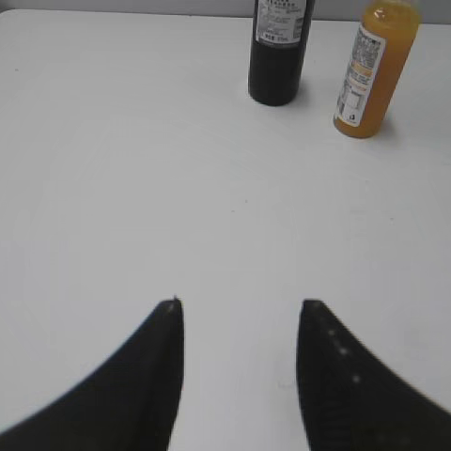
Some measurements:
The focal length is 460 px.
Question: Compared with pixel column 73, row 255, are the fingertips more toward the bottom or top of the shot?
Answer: bottom

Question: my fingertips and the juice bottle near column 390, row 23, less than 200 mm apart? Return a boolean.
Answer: false

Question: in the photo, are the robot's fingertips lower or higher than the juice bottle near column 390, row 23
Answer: lower

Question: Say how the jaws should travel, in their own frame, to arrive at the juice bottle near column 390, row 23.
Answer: 137 mm right, then 85 mm up, then 350 mm forward

